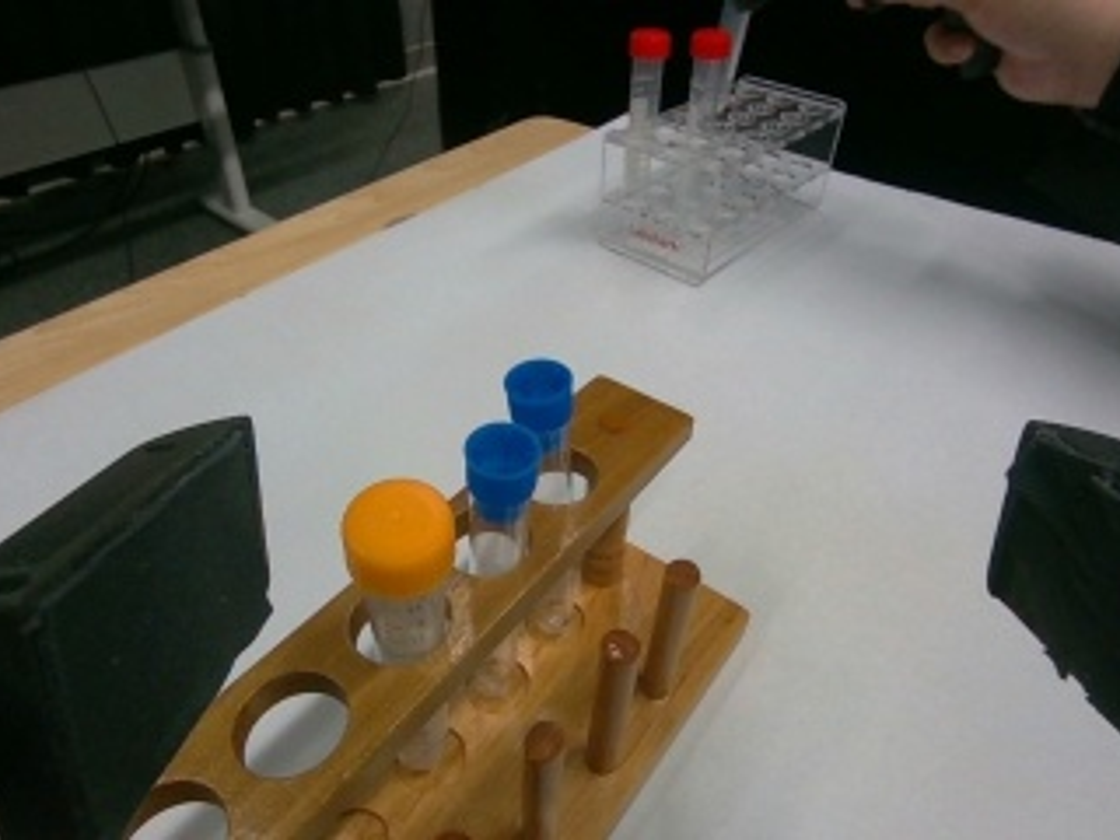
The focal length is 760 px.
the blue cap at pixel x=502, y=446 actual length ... 2 cm
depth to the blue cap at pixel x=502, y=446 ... 16 cm
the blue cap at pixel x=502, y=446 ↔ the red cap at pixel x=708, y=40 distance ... 33 cm
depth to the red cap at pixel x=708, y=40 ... 41 cm
